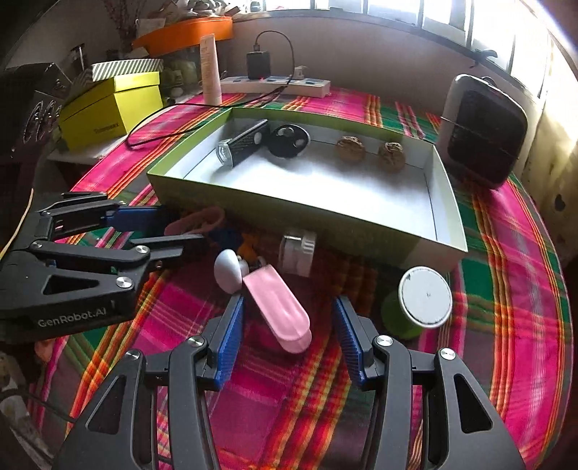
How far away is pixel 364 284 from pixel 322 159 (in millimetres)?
137

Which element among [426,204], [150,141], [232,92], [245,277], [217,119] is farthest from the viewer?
[232,92]

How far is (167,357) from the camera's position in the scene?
68 mm

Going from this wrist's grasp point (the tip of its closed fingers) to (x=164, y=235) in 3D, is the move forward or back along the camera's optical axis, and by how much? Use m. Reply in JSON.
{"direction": "forward", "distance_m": 0.023}

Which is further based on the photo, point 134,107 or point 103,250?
point 134,107

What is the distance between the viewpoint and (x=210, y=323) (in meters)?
0.089

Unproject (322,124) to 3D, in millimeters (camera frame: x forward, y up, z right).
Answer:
(216, 128, 38)

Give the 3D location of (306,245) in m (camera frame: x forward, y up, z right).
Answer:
(0.119, -0.001, 0.010)

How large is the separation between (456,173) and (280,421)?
310mm

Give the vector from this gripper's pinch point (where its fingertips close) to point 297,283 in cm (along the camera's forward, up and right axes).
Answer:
(0.5, 1.1, 0.5)

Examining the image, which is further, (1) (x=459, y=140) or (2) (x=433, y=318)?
(1) (x=459, y=140)

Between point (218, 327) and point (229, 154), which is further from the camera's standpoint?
point (229, 154)

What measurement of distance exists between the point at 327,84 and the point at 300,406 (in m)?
0.482

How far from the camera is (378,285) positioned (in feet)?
0.429

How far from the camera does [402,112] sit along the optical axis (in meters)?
0.341

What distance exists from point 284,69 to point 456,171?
0.515 m

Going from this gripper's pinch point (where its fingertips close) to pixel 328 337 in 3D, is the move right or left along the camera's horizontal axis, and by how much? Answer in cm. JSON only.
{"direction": "right", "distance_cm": 2.2}

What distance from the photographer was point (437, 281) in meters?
0.097

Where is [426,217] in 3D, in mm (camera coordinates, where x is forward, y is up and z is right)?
(165, 22, 121)

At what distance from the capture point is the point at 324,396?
3.68 inches

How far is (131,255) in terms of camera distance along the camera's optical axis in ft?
0.286

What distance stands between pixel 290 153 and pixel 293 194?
0.051 m

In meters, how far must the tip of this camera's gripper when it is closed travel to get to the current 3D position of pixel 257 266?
0.029

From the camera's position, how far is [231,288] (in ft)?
0.388

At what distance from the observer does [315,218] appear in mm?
127

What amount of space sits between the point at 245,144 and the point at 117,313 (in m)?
0.189

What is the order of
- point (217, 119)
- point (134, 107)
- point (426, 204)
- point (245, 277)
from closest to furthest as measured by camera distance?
point (245, 277) → point (426, 204) → point (217, 119) → point (134, 107)
